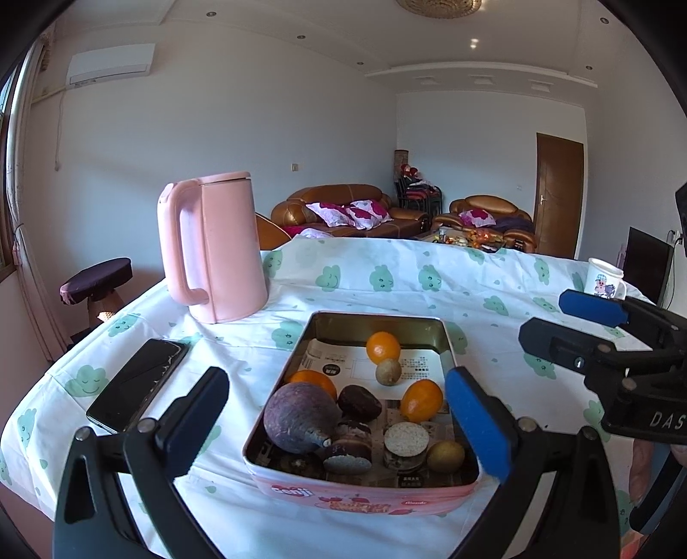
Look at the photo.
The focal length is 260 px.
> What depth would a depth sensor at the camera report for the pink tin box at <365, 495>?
Approx. 0.114 m
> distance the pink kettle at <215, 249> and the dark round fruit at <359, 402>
Approx. 0.269 m
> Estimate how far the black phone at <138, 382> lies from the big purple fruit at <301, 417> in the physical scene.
Approx. 0.220 m
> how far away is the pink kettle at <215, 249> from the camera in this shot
Approx. 0.329 m
